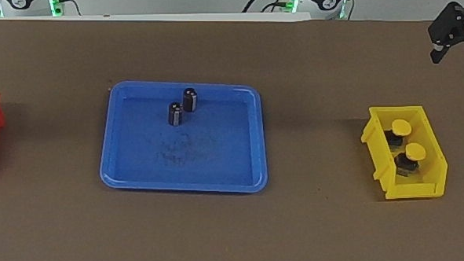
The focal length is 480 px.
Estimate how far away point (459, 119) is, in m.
1.082
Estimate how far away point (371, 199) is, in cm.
95.7
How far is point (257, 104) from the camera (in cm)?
106.8
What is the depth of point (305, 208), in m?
0.948
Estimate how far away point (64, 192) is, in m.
0.962
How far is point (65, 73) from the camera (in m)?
1.137
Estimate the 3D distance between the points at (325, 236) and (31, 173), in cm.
59.3
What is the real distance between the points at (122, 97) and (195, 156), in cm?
21.4
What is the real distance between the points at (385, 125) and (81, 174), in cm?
62.7
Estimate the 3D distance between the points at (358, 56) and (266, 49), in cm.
22.2
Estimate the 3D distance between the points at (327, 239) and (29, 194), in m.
0.585
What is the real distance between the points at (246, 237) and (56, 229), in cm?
36.2
